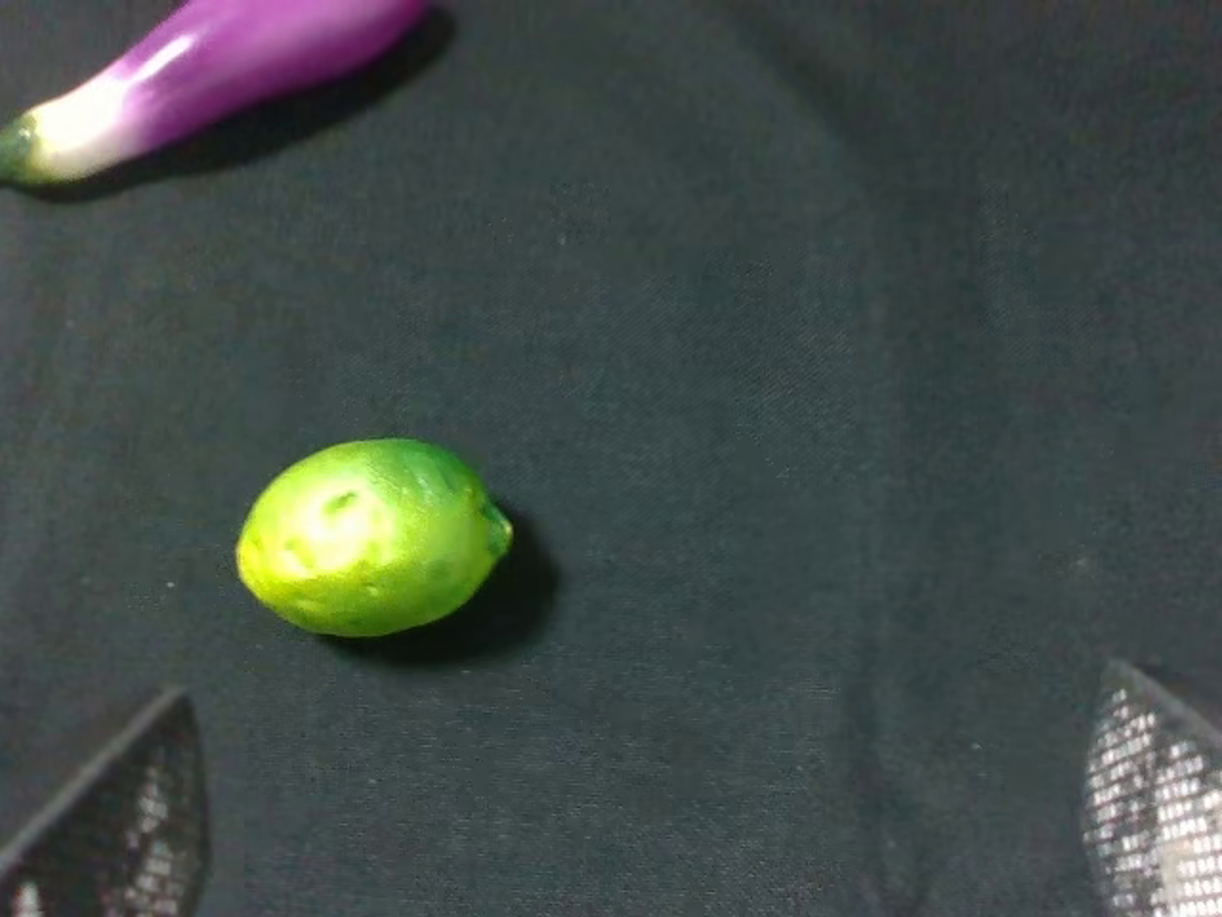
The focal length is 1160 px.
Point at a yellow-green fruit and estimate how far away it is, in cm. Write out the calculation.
Location: (373, 539)
Endpoints: (290, 621), (455, 456)
Apparent size = √((455 − 290)² + (621 − 456)²) = 233 px
Physical size ≈ 7.4 cm
Distance = focal length × physical size ÷ apparent size = 1160 × 7.4 ÷ 233 = 36.8 cm
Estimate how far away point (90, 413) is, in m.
0.435
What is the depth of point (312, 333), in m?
0.451
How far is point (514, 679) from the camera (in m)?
0.400
